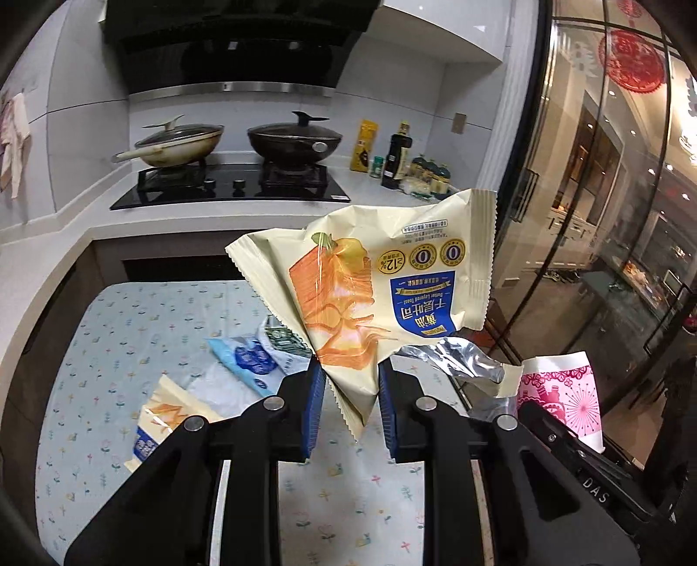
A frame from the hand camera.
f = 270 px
**From where this photo was taken, how far away is the floral table seen at (131,331)?
[A] 122.9 cm [B] 18.9 cm [C] 35.3 cm [D] 65.8 cm**
[C] 35.3 cm

**From where this photo was taken, how far away is the surface at (450,400)?
[A] 213.7 cm [B] 118.4 cm [C] 65.6 cm [D] 36.3 cm**
[D] 36.3 cm

**From where this photo was taken, how far away is the surface at (376,308)?
[A] 5.4 cm [B] 8.4 cm [C] 20.4 cm [D] 13.1 cm**
[D] 13.1 cm

**From where this photo was taken, how far away is the torn yellow snack wrapper seen at (384,296)?
[A] 7.4 cm [B] 13.4 cm**
[B] 13.4 cm

